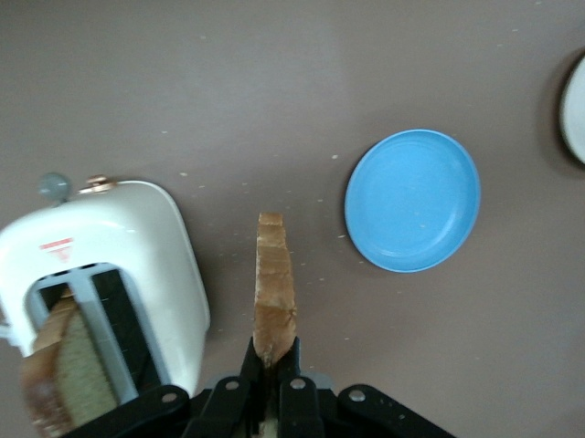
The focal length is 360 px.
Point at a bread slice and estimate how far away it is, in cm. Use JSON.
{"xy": [275, 307], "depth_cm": 13.7}
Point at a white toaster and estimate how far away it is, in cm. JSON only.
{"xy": [112, 245], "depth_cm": 29.1}
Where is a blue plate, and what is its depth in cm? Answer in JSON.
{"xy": [413, 189], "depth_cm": 49.9}
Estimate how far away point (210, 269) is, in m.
0.48
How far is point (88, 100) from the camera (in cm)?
40.6
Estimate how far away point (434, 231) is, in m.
0.52
